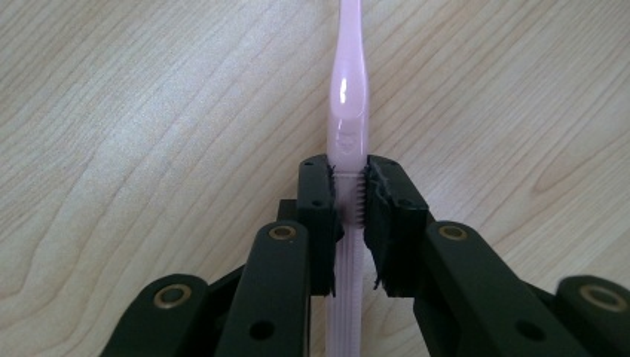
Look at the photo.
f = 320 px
What's the z-distance of the spot at pixel (470, 159) from the camera (centimetres)? Return JSON.
=> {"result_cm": 13.0}
I want to know how far the spot at pixel (446, 81) is from the camera. (in centimetres) Return JSON.
=> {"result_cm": 12.3}
Could you estimate how much farther the spot at pixel (373, 341) is from the camera than the spot at pixel (85, 220) (centimetres)? Return JSON.
=> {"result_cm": 2.2}
